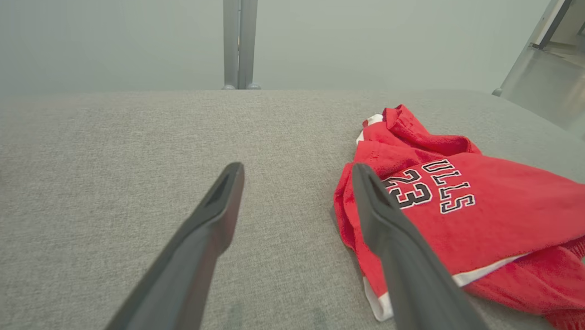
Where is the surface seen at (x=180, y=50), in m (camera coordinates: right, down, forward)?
(-0.247, -0.254, 0.590)

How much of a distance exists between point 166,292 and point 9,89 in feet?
2.41

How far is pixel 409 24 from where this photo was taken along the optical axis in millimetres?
745

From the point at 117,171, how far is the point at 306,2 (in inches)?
22.81

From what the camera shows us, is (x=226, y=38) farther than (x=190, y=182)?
Yes

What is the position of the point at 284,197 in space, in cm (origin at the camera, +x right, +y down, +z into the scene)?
(-0.6, 2.6, 22.3)

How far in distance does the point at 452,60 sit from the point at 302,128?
827mm

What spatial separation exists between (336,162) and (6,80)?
67.9 cm

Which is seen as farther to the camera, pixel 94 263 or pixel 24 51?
pixel 24 51

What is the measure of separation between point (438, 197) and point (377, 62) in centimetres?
68.2

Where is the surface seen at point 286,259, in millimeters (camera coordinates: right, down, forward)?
(-4, 63, 183)

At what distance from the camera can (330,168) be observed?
26.1 centimetres

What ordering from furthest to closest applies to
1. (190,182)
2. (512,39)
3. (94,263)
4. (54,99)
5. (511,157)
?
(512,39) > (511,157) > (54,99) > (190,182) > (94,263)

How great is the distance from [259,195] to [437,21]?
831 millimetres

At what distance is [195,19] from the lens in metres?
0.56

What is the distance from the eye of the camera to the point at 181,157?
242mm

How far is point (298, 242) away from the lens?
0.19 metres

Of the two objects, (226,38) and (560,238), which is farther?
(226,38)

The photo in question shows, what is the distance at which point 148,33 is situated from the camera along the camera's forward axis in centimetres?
54.7

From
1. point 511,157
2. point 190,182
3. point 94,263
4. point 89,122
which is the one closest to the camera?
point 94,263

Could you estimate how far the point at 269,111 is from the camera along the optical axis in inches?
13.30

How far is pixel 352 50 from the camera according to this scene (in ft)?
2.41

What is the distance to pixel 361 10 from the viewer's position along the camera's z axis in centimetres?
67.3
